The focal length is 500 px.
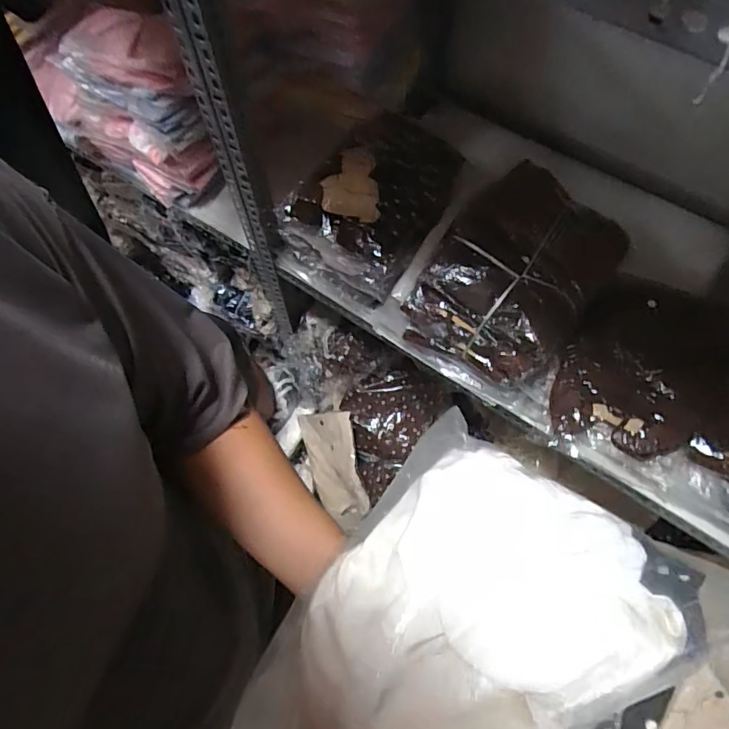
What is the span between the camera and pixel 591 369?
75.5cm

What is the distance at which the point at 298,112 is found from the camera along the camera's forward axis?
116.0 centimetres

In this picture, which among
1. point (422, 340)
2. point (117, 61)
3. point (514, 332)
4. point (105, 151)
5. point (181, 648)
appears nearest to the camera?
point (181, 648)

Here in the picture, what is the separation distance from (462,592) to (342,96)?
3.618 ft

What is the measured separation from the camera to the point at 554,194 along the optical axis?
78.7 centimetres

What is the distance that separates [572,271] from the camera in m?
0.736

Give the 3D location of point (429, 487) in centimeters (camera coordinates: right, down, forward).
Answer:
(4.6, 8.7, 35.0)

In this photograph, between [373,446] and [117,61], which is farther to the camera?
[373,446]

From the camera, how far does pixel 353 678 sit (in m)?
0.278

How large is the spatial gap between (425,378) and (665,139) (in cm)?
78.7

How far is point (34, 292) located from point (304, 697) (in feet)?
0.867

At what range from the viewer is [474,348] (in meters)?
0.761

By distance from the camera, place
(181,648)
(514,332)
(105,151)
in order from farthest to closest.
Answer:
1. (105,151)
2. (514,332)
3. (181,648)

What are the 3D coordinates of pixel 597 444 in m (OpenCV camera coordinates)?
(0.361, 0.124, 0.767)

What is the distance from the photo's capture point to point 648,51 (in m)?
0.969

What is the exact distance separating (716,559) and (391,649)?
725mm

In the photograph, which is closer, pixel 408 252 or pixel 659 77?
pixel 408 252

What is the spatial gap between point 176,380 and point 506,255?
55.8 centimetres

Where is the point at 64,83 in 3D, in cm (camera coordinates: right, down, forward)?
(-63.2, -59.2, 104.4)

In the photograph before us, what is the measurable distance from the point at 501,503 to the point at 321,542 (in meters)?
0.145

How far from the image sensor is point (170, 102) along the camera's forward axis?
0.955m

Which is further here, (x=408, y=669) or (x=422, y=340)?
(x=422, y=340)

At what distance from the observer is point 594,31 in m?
0.930
